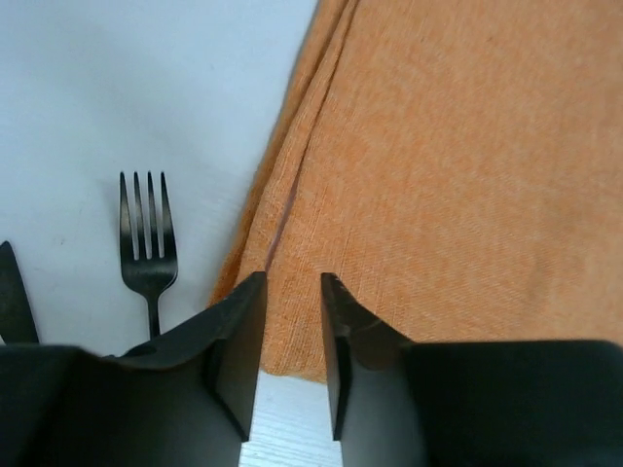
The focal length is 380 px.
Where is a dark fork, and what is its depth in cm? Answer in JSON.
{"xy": [148, 272], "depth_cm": 19.0}
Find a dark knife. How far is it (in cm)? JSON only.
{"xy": [18, 330], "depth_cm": 17.0}
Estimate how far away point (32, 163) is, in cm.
17.7
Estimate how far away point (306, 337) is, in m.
0.194
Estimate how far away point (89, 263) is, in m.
0.183
